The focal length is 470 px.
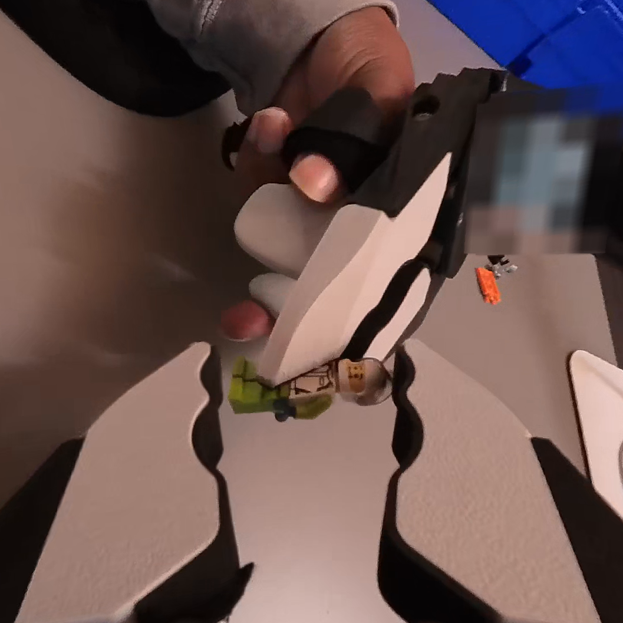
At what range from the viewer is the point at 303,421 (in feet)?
0.77

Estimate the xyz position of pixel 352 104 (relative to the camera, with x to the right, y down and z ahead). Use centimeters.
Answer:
(1.2, -6.0, 15.5)

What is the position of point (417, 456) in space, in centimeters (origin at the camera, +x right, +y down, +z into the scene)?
(2.0, 2.8, 8.5)

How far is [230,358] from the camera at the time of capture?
22.9cm

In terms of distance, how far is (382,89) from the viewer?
189mm

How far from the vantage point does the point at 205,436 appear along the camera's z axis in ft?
0.31

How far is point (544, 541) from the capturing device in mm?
67

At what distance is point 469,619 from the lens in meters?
0.06

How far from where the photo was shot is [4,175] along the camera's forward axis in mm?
211

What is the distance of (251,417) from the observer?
22.1 centimetres

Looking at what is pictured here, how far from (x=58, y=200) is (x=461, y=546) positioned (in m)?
0.22

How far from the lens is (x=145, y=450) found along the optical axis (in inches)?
3.34

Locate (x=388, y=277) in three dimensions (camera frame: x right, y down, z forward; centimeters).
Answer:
(2.3, -0.8, 14.7)
